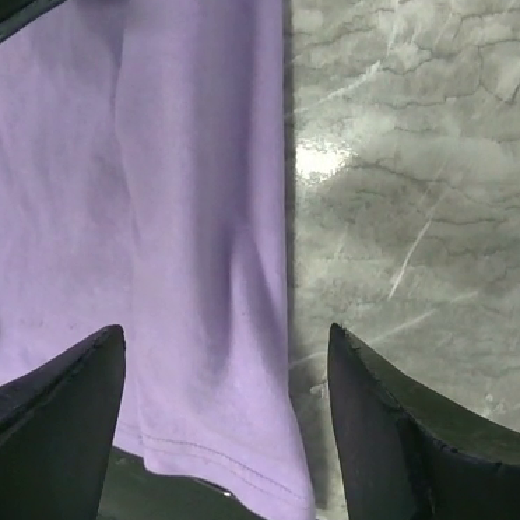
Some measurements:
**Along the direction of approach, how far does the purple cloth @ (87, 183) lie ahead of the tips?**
Approximately 9.9 centimeters.

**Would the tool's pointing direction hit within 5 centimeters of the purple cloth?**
No.

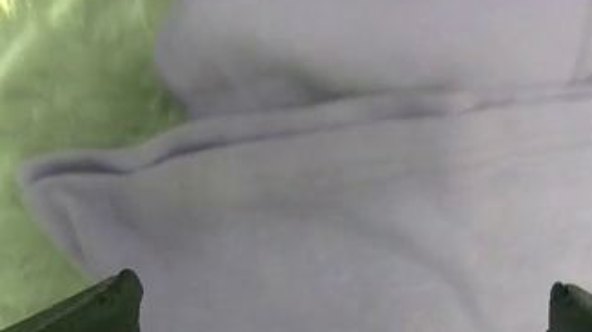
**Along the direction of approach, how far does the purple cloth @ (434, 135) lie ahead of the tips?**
Approximately 10.4 centimeters.

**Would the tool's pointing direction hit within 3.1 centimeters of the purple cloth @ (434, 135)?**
No.

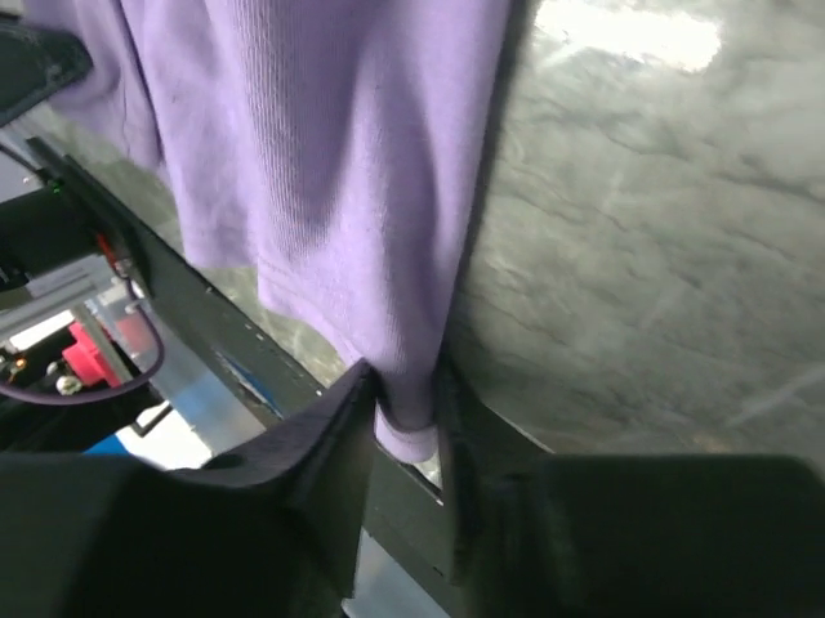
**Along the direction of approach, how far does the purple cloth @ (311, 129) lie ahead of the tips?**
Approximately 1.9 centimeters.

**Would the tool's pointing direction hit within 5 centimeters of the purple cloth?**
No.

